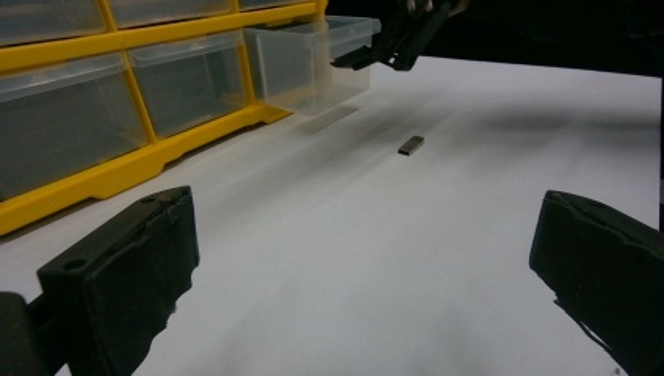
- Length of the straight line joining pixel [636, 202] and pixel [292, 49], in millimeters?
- approx 301 millimeters
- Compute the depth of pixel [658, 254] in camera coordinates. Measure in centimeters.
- The depth is 6.0 centimeters.
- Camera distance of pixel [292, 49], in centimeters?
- Around 32.1 centimeters.
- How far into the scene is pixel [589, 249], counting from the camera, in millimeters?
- I'd estimate 73 millimeters.
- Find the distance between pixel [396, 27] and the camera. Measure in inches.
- About 10.7 inches.
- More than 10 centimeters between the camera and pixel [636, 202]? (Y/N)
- Y.
